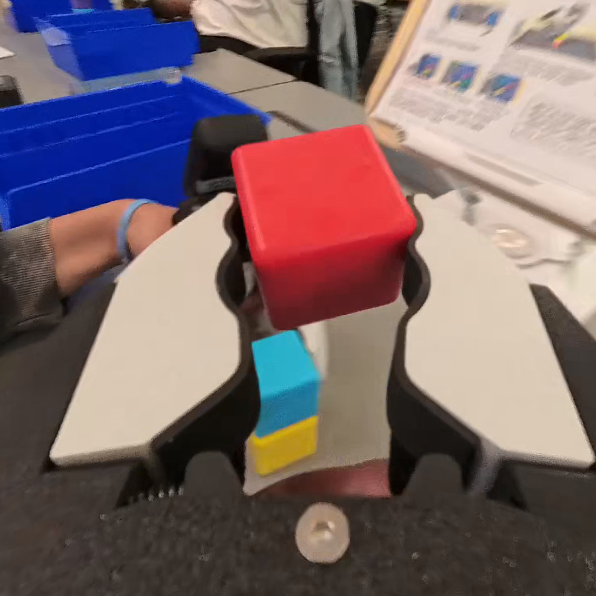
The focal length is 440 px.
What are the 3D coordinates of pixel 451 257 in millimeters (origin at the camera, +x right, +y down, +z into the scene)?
(35, -10, 96)

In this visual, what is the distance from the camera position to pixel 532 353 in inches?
2.97

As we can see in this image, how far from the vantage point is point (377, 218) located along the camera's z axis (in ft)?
0.347

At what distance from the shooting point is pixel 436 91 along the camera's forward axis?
38.6 centimetres

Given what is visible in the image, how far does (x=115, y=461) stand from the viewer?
67 mm

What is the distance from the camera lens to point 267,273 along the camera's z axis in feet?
0.348

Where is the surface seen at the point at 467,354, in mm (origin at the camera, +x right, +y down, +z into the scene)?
(30, 9, 76)

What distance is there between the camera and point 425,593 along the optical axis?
0.162 feet

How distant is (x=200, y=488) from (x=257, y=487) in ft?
0.866

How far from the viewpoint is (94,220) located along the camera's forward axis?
0.368 m

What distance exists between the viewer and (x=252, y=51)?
119.8 centimetres

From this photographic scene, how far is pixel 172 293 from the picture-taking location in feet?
0.298

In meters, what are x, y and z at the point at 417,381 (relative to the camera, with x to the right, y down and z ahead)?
(0.020, 0.013, 0.073)

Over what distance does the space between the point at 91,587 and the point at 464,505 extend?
41 millimetres
